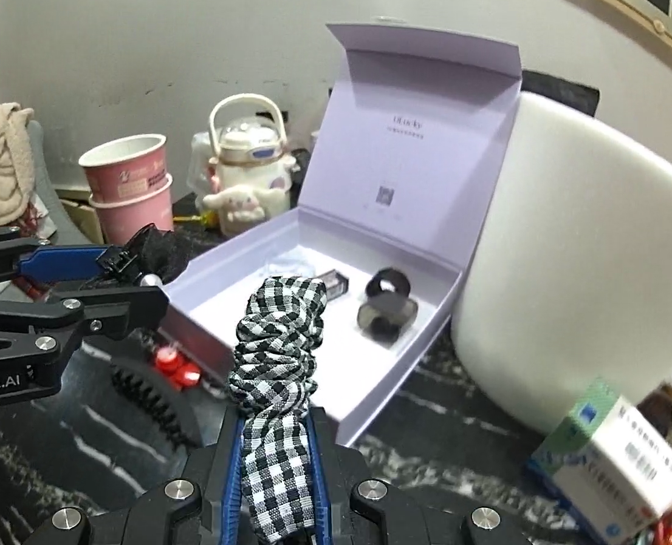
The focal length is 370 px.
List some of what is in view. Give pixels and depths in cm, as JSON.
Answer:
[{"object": "black-and-white gingham scrunchie", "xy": [277, 353], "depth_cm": 11.5}]

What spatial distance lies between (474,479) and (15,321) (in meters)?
0.303

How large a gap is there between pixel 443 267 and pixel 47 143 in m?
1.228

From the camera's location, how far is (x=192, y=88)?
0.676m

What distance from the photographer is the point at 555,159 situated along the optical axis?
227 mm

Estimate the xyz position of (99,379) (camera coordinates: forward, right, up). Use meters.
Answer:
(0.289, -0.219, -0.096)

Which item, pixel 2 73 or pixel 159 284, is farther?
pixel 2 73

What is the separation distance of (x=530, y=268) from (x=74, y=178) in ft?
3.952

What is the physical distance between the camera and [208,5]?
0.565 metres

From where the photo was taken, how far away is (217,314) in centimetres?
37.4

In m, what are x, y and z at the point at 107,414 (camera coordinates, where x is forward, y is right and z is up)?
(0.259, -0.193, -0.119)

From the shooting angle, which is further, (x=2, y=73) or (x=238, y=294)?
(x=2, y=73)

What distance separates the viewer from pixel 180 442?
0.250m

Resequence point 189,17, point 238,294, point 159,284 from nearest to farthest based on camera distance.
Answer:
point 159,284
point 238,294
point 189,17

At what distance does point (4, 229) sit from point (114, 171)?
152 mm

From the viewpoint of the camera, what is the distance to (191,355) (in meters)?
0.322

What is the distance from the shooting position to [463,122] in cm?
36.3

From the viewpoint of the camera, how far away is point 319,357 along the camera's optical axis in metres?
0.336
